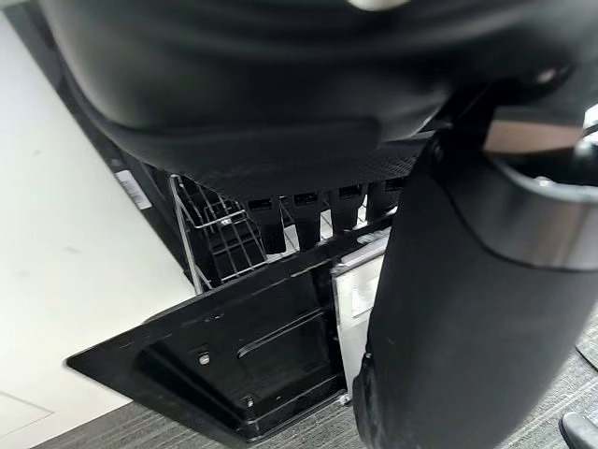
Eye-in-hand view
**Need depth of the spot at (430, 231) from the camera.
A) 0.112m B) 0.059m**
B) 0.059m

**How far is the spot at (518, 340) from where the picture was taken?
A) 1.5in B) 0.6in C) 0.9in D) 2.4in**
D) 2.4in

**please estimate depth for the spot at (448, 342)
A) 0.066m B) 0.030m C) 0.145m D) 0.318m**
A) 0.066m

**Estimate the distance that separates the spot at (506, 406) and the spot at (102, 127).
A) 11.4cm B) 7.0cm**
A) 11.4cm

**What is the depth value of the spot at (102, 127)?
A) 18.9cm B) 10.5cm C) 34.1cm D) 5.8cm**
D) 5.8cm

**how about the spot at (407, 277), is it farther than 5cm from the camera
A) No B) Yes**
B) Yes

